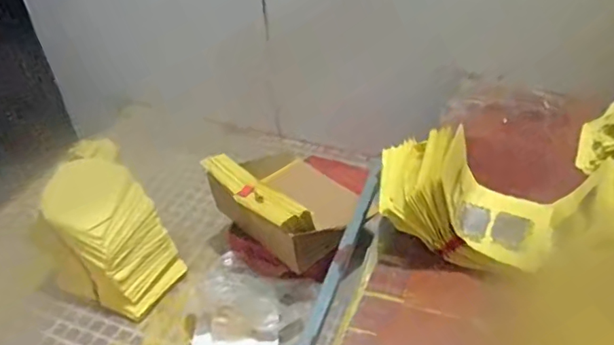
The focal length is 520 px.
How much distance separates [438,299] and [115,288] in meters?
0.541

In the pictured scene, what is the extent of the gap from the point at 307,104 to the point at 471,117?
0.441 m

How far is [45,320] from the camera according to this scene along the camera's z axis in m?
0.920

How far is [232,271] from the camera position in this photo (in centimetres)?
93.2

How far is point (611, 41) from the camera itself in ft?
3.256

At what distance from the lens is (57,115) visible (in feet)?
5.449

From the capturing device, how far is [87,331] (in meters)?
0.899

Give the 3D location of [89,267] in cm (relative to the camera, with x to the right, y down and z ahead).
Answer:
(-36.6, 16.1, 88.5)

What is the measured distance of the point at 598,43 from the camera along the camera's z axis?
3.313 feet

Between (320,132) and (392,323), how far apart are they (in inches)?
29.24

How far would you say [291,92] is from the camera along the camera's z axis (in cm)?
126.2

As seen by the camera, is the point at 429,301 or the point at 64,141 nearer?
the point at 429,301

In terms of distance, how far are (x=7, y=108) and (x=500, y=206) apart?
146.3 cm

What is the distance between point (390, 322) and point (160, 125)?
1.004 metres

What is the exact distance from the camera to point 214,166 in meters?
0.918

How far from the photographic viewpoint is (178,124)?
1405mm

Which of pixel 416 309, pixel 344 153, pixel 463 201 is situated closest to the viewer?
pixel 416 309

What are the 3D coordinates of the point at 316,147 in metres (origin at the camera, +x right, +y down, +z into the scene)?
(0.023, -0.062, 1.313)

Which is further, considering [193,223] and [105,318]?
[193,223]

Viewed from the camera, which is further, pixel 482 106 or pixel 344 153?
pixel 344 153

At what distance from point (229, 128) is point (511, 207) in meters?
0.832

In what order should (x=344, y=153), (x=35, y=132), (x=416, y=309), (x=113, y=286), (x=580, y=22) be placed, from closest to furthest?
(x=416, y=309) → (x=113, y=286) → (x=580, y=22) → (x=344, y=153) → (x=35, y=132)

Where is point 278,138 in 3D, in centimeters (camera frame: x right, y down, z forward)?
(-7.2, -8.6, 131.4)
